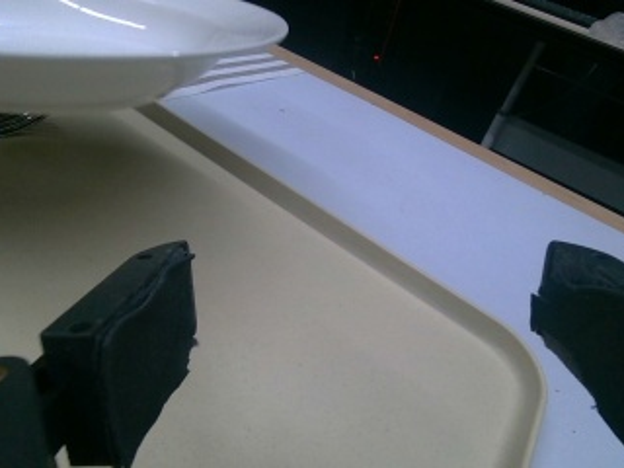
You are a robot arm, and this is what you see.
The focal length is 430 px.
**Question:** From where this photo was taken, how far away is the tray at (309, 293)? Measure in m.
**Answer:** 0.219 meters

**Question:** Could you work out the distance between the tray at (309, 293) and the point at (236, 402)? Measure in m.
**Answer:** 0.070 meters

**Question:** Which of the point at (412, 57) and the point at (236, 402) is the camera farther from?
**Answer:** the point at (412, 57)

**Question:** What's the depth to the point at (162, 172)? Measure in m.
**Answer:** 0.270 meters

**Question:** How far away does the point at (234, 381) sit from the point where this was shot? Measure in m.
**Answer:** 0.172 meters

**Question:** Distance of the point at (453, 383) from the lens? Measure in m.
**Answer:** 0.196 meters

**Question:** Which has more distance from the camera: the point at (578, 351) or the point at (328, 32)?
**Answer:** the point at (328, 32)

